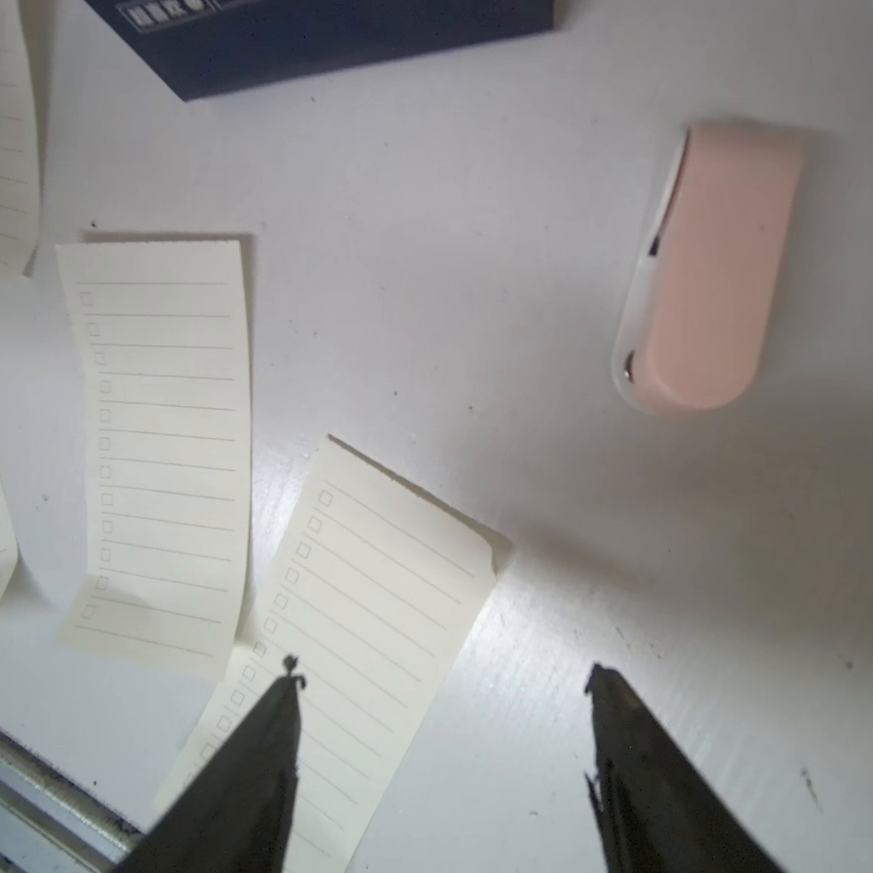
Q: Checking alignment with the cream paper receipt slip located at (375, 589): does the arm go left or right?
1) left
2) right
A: 1
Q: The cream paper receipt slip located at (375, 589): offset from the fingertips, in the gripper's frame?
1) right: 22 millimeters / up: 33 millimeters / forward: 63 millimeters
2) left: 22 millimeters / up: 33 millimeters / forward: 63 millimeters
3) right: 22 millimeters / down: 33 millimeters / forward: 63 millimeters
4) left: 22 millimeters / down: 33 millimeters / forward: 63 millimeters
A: 4
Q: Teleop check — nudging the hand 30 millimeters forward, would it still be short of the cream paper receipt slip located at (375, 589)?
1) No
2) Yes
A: 2
